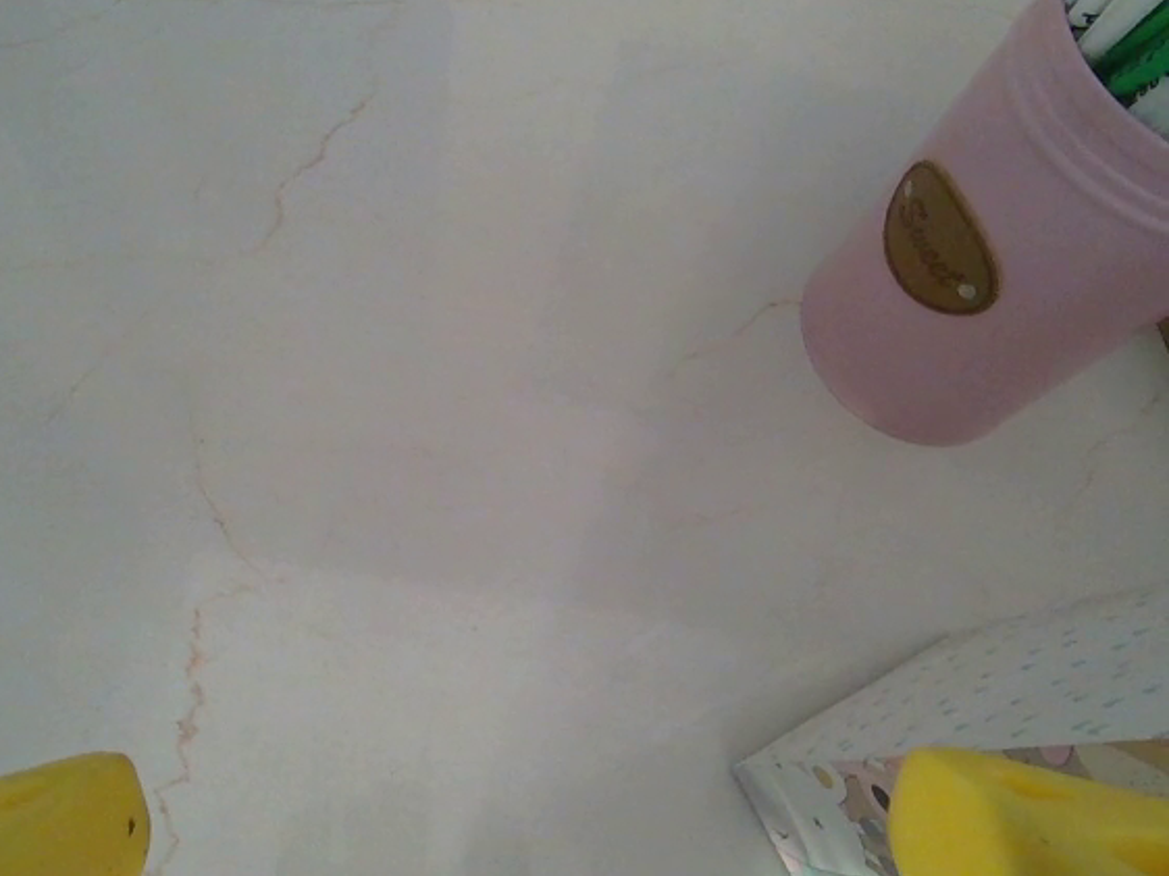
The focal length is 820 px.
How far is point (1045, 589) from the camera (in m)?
0.33
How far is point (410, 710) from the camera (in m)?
0.28
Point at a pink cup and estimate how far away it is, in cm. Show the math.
Location: (972, 261)
Endpoints: (911, 166), (1125, 338)
Apparent size = √((1125 - 911)² + (338 - 166)²) = 275 px
True size ≈ 9.1 cm
Depth = focal length · true size / apparent size = 820 · 9.1 / 275 = 27.1 cm
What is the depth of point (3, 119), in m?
0.35
